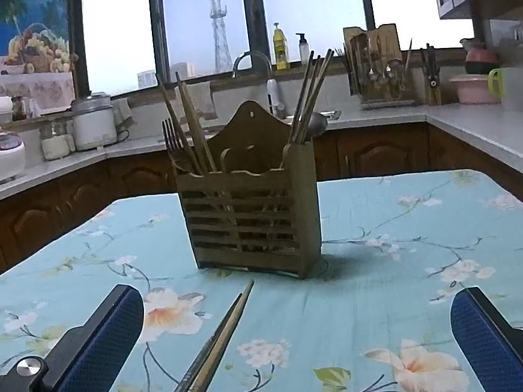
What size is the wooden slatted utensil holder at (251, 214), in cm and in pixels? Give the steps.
Actual size: about 18.9 cm
Edges: (239, 108), (254, 269)
Size in the image = sqrt((254 - 239)^2 + (269 - 108)^2) = 162 px
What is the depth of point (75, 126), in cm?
179.1
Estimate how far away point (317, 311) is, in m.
0.312
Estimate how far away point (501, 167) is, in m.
0.644
